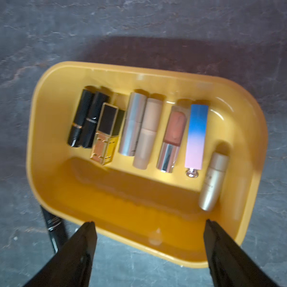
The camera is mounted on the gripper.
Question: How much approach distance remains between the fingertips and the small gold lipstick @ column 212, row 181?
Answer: around 8.4cm

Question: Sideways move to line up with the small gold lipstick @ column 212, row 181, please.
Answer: 7.2cm to the right

